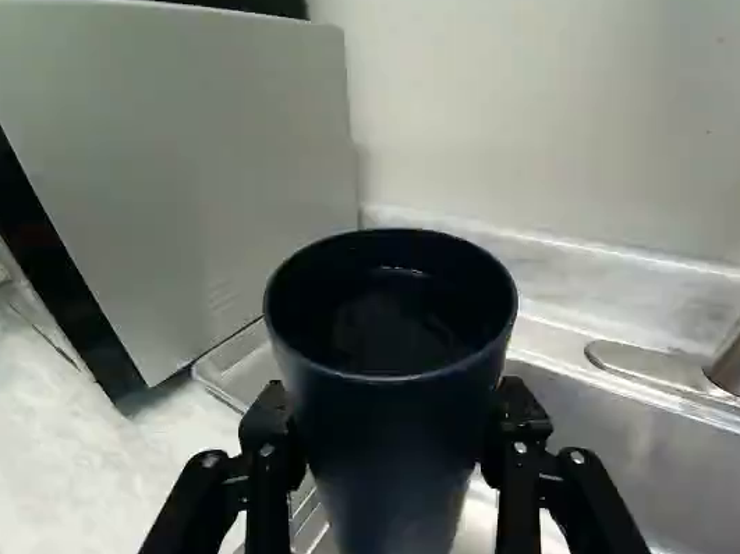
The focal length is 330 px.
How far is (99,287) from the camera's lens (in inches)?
10.52

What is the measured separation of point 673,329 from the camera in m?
0.370

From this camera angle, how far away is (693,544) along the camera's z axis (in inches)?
11.99

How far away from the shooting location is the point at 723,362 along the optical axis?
0.930 feet

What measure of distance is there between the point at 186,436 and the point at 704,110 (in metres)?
0.587

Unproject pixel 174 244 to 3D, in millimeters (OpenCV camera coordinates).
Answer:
(-172, -28, 309)

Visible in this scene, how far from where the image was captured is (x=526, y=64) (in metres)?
0.387

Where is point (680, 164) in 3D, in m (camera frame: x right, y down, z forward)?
(0.331, -0.120, 0.340)

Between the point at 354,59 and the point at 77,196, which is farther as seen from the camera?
the point at 354,59

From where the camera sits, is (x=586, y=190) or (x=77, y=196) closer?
(x=77, y=196)

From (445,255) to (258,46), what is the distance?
311mm

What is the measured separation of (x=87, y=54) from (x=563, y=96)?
43.1 centimetres

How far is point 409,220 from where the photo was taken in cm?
52.7

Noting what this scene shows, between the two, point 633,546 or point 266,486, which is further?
point 266,486

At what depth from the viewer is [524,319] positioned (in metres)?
0.427

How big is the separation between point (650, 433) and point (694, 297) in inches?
6.53

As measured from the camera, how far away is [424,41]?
1.439 feet
